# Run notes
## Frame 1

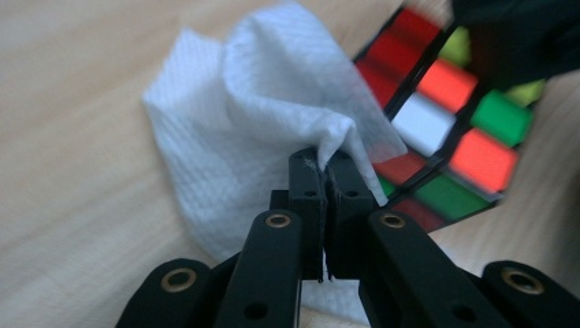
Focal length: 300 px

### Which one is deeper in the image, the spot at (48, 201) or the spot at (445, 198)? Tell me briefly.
The spot at (48, 201), by depth.

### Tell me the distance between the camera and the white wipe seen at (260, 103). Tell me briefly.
Close to 8.9 cm.

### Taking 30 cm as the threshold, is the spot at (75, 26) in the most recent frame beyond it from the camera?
No

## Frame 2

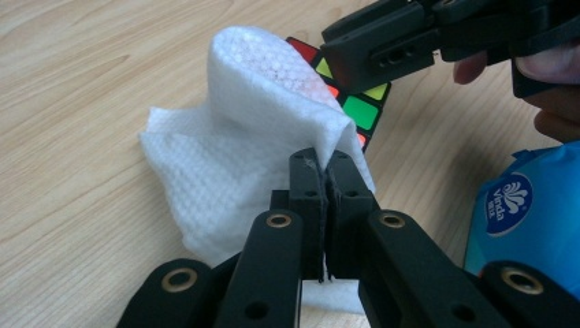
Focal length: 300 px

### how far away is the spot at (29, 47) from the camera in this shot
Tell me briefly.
That's 18.6 cm.

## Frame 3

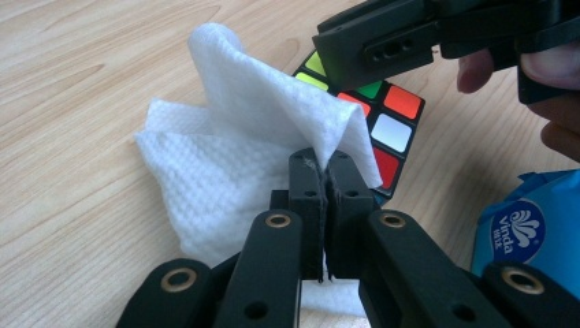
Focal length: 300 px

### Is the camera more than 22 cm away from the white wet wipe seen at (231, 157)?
No

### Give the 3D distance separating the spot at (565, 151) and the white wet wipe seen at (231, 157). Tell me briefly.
Roughly 15.4 cm in a straight line.

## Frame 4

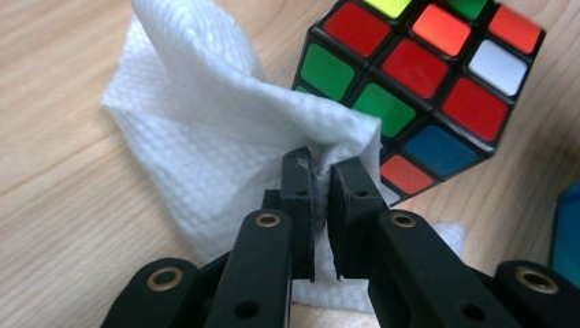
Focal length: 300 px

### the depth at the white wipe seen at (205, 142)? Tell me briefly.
Roughly 10.0 cm from the viewpoint.

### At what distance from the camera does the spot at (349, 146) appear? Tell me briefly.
I'd estimate 8.4 cm.

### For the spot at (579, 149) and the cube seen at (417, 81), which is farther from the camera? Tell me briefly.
The spot at (579, 149), it's more distant.

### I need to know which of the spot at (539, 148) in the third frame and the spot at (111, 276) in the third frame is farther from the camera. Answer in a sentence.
It would be the spot at (539, 148) in the third frame.

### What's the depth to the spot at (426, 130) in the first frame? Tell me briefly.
Around 8.5 cm.

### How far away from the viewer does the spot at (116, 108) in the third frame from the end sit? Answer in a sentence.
The spot at (116, 108) in the third frame from the end sits about 17.5 cm away.

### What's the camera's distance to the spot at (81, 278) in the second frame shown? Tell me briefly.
Depth: 13.0 cm.

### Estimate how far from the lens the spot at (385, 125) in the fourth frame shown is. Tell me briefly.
Depth: 8.3 cm.

